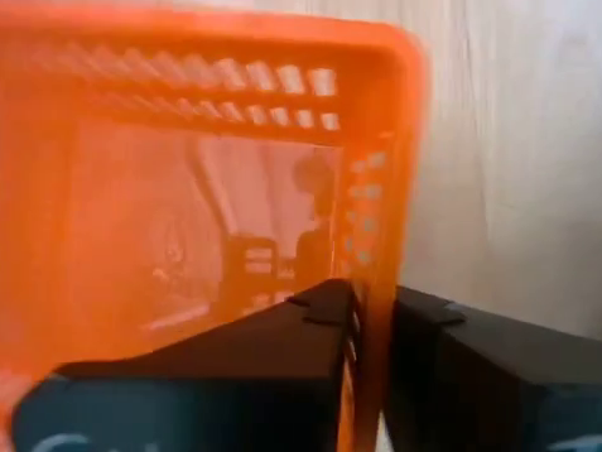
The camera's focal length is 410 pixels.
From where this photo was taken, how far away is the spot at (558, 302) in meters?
0.129 m
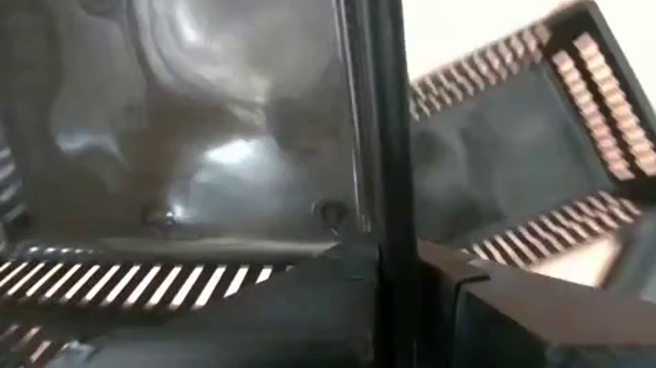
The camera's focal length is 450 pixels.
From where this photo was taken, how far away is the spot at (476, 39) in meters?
0.283 m
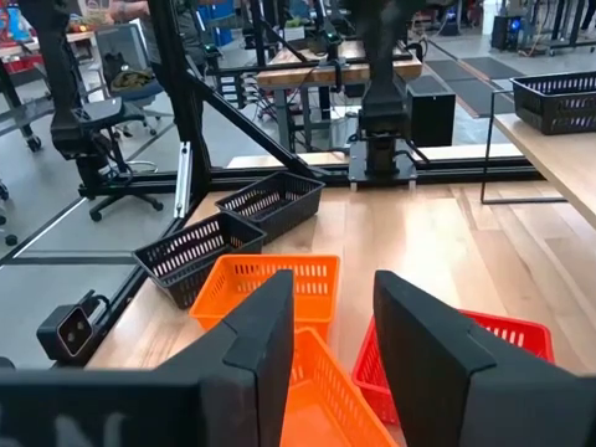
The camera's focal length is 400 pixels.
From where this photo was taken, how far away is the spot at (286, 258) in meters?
0.492 m
